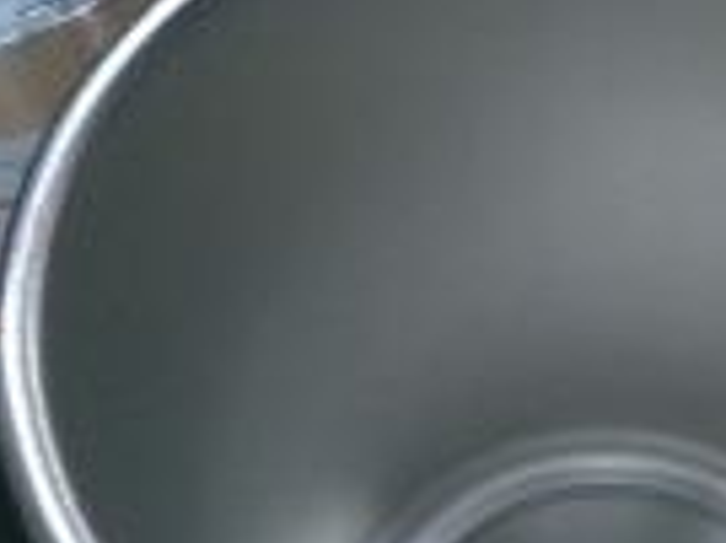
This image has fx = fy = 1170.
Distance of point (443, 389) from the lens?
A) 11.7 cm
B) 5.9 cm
A) 11.7 cm
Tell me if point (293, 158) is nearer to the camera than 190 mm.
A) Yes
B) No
A) Yes
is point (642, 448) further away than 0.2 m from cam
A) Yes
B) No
B) No
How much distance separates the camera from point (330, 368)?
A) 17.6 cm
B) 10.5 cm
B) 10.5 cm
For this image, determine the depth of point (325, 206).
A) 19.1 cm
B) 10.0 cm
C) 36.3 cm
B) 10.0 cm
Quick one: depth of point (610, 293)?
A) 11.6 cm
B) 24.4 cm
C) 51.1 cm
A) 11.6 cm
